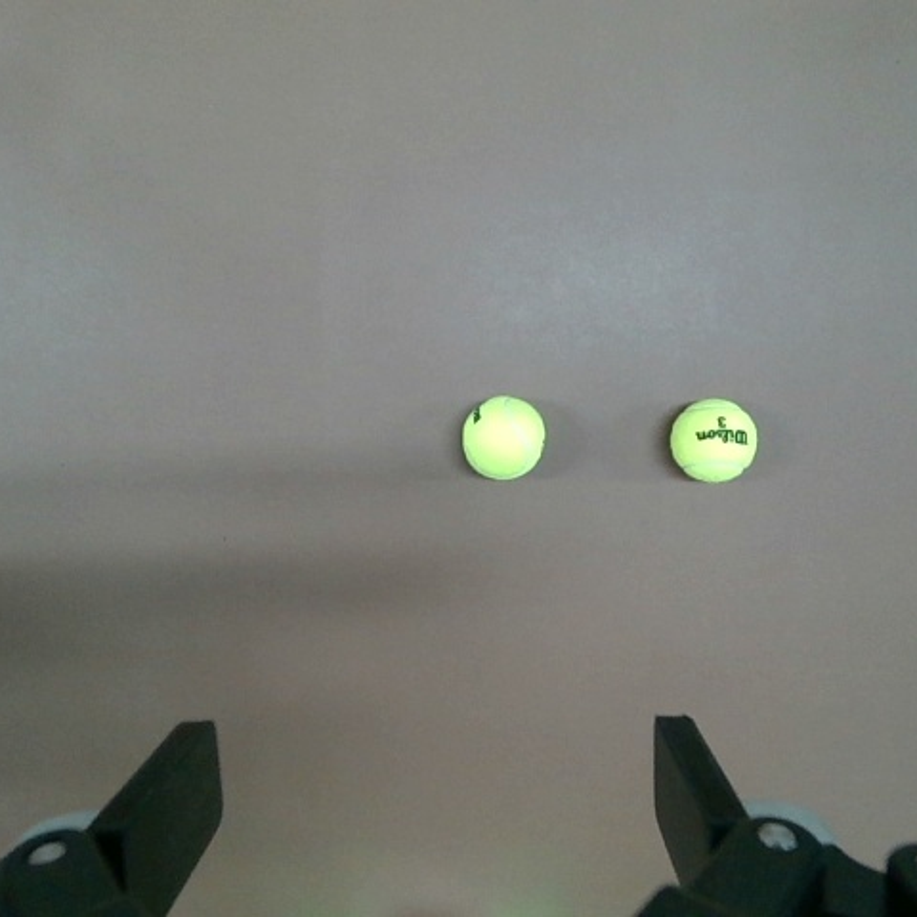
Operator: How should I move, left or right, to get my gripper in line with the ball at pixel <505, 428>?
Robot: right
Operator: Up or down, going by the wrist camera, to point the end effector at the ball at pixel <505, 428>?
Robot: up
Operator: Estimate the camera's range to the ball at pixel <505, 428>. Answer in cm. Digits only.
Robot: 58
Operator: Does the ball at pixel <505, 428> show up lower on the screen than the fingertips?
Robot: no
